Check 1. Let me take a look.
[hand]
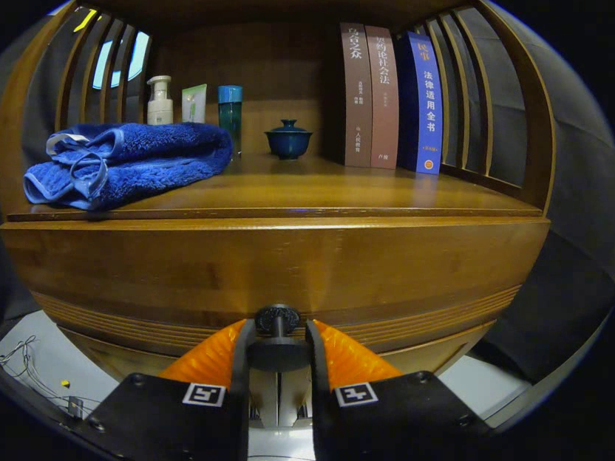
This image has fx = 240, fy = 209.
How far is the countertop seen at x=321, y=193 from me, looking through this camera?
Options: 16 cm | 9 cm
16 cm
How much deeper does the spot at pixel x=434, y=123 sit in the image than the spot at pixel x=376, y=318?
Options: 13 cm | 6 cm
13 cm
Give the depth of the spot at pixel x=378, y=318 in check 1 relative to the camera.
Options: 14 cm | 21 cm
14 cm
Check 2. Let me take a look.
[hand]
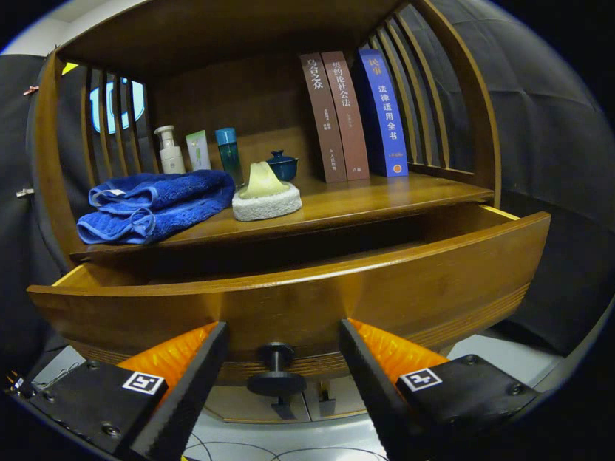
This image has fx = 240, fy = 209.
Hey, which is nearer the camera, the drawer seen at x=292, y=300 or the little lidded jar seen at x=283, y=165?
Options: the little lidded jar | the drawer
the drawer
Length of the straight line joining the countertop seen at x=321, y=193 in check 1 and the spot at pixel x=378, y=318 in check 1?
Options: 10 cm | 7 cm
10 cm
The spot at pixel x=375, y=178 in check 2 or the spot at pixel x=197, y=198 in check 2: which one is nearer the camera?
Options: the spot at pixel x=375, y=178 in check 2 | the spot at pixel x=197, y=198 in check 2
the spot at pixel x=197, y=198 in check 2
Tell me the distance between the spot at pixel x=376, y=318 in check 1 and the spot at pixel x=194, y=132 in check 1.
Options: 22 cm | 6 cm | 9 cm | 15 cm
22 cm
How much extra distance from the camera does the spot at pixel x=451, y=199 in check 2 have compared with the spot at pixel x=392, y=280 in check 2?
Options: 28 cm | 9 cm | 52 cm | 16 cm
9 cm
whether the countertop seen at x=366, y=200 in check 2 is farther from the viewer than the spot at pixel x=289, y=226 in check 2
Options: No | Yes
Yes
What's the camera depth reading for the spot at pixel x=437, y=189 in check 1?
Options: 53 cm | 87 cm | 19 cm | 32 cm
19 cm
